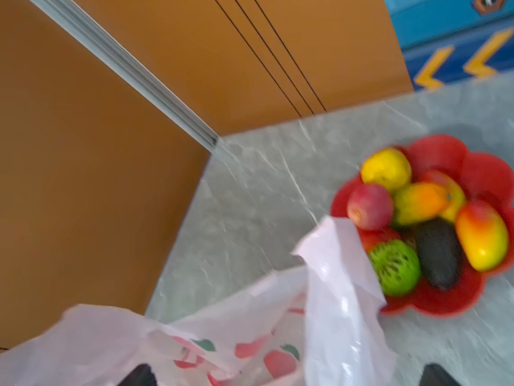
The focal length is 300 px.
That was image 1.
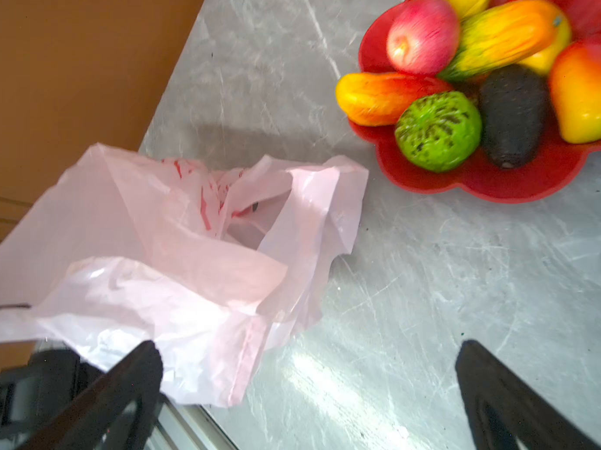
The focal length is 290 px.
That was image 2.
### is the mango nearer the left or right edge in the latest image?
right

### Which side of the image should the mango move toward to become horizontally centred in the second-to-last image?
left

